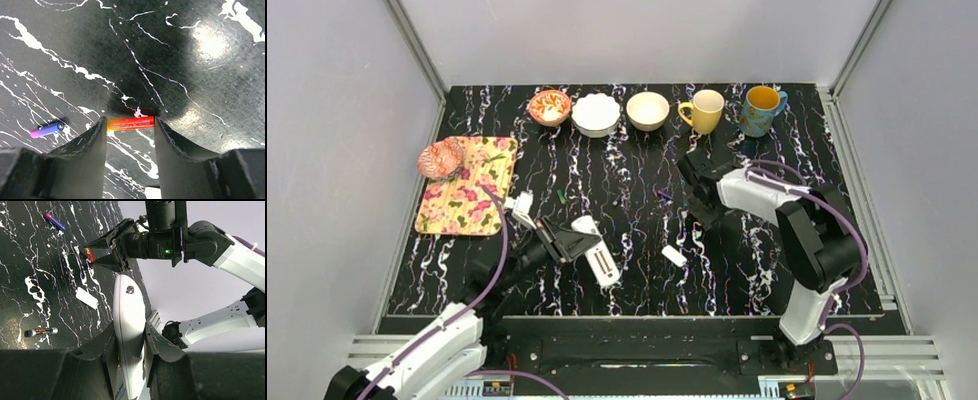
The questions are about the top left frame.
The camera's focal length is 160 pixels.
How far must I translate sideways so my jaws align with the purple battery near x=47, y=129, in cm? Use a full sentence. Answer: The lateral offset of the purple battery near x=47, y=129 from the gripper fingertips is 9.2 centimetres to the left.
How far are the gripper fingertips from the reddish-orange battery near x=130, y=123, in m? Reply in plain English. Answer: Straight-line range from the fingertips to the reddish-orange battery near x=130, y=123: 0.002 metres.
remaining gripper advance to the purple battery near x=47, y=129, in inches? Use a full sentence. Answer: Counting only the direction the gripper points, the purple battery near x=47, y=129 is ahead of the jaw tips by 0.3 inches.
